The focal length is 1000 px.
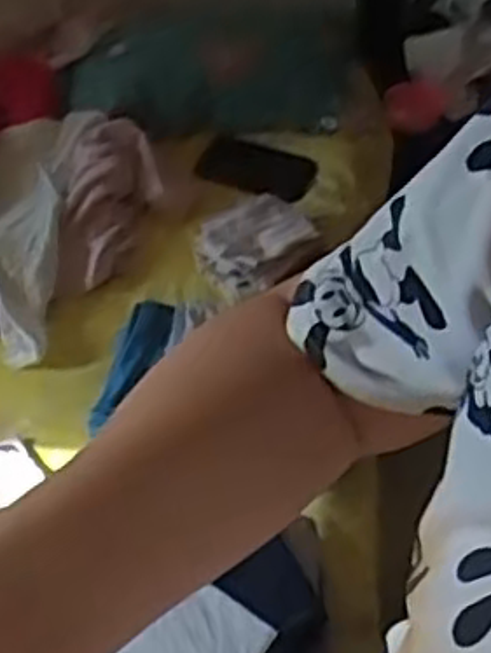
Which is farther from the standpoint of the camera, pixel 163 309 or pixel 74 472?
pixel 163 309

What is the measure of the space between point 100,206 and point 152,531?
1.040 metres

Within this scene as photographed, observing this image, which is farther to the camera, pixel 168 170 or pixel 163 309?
pixel 168 170

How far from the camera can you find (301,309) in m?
0.393

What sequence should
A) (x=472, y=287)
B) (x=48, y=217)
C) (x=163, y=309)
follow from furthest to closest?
(x=48, y=217), (x=163, y=309), (x=472, y=287)

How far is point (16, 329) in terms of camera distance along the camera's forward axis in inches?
47.96

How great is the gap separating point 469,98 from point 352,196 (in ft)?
0.818

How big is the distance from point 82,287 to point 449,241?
984 millimetres

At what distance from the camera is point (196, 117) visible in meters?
1.431

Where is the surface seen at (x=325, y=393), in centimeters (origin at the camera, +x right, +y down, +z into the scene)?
(3.1, 2.6, 39.1)

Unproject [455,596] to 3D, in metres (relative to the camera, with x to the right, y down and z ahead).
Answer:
(0.063, 0.082, 0.307)

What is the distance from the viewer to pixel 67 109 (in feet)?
4.734

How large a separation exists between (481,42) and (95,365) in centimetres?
73.7

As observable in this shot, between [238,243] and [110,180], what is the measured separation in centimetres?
21.1

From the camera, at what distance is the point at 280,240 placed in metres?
1.257

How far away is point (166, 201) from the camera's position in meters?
1.364

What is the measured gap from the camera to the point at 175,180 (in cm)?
138.2

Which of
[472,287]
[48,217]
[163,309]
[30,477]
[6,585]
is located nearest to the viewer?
[6,585]

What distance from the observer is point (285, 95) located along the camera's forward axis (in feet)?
4.850

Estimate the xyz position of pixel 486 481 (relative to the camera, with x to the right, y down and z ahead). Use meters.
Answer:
(0.074, 0.048, 0.315)

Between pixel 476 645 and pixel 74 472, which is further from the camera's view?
pixel 74 472

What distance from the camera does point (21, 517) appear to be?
0.314 meters

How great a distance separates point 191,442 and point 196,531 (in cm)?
3.6
